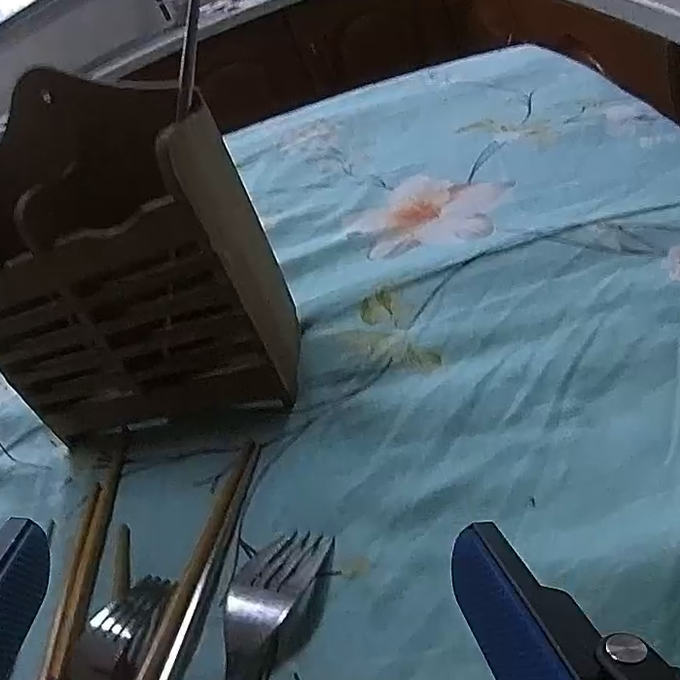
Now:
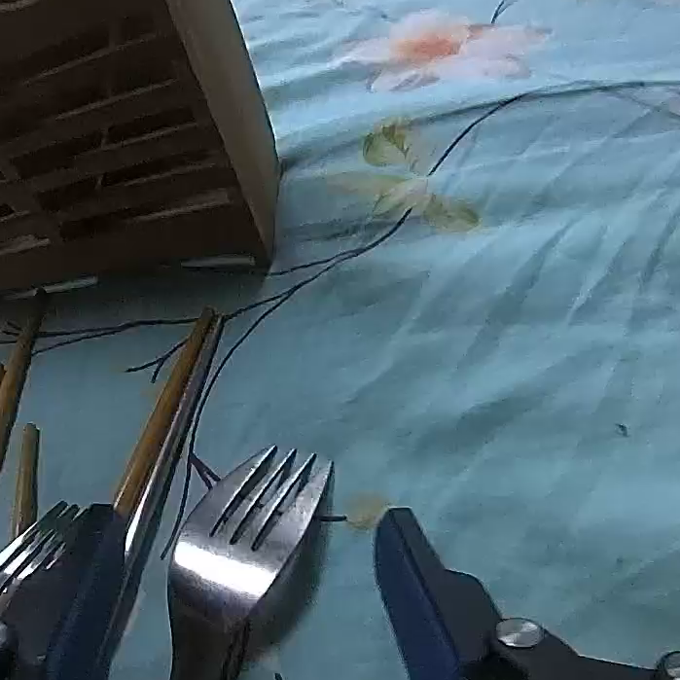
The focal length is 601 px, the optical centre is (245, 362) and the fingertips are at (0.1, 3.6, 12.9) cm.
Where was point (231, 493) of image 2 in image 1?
[264, 561]
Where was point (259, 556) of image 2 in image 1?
[282, 596]
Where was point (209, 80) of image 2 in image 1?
[241, 282]
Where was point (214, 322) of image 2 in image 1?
[254, 449]
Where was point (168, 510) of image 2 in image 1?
[224, 575]
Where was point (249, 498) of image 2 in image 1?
[276, 563]
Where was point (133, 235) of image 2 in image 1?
[192, 389]
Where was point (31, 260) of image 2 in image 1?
[118, 406]
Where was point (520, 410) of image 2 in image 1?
[461, 493]
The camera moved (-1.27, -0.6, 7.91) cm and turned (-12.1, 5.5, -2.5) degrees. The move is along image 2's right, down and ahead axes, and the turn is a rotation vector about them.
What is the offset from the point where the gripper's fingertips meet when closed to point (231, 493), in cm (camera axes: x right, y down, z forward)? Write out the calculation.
In image 1: (264, 561)
Lens distortion: too large to triangulate
Estimated depth ~ 14.6 cm
Right of the camera = (x - centre x) * depth / focal length = (231 - 245) * 14.6 / 601 = -0.3 cm
Down from the camera = (y - centre y) * depth / focal length = (493 - 362) * 14.6 / 601 = 3.2 cm
From the fingertips = (right, down, depth) - fingertips = (-0.3, 3.2, 14.6) - (0.1, 3.6, 12.9) = (-0.4, -0.4, 1.7) cm
Between the fingers? no
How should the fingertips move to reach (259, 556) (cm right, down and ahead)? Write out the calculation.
In image 1: (282, 596)
Lens distortion: too large to triangulate
Estimated depth ~ 13.2 cm
Right of the camera = (x - centre x) * depth / focal length = (259 - 245) * 13.2 / 601 = 0.3 cm
Down from the camera = (y - centre y) * depth / focal length = (556 - 362) * 13.2 / 601 = 4.3 cm
From the fingertips = (right, down, depth) - fingertips = (0.3, 4.3, 13.2) - (0.1, 3.6, 12.9) = (0.2, 0.7, 0.3) cm
Between the fingers? yes
